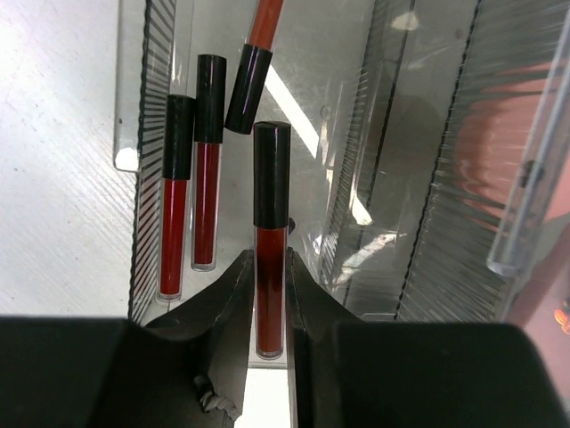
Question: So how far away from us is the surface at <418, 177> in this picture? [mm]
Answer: 149

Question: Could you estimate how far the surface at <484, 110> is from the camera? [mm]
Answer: 115

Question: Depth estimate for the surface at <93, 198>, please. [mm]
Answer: 223

